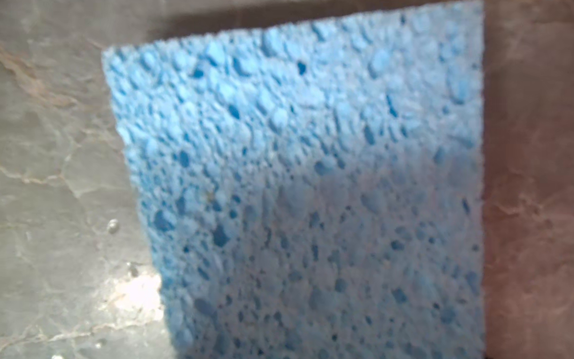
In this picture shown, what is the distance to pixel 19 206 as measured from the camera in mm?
97

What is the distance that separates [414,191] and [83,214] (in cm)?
8.5

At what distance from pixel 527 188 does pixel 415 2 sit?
0.051 meters

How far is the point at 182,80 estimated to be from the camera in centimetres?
7.1

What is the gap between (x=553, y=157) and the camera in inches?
2.96

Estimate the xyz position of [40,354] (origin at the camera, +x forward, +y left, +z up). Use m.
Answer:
(0.105, 0.071, -0.048)

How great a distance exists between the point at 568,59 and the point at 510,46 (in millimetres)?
14

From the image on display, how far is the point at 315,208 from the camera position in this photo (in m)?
0.072

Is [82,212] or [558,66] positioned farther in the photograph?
[82,212]

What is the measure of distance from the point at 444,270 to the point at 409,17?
0.164 ft

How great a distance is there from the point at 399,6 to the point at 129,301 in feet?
0.331

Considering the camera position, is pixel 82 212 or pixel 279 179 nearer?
pixel 279 179

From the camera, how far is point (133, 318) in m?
0.098

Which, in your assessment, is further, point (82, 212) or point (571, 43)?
point (82, 212)

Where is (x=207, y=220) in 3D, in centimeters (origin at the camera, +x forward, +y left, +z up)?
(7.5, 1.7, -0.9)

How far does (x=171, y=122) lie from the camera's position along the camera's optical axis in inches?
2.86

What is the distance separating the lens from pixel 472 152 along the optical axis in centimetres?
6.5

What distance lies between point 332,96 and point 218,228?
36 mm

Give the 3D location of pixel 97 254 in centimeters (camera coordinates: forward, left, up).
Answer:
(9.7, 5.0, -1.9)

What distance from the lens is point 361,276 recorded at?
0.072m

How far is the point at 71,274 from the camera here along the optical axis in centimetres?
9.9
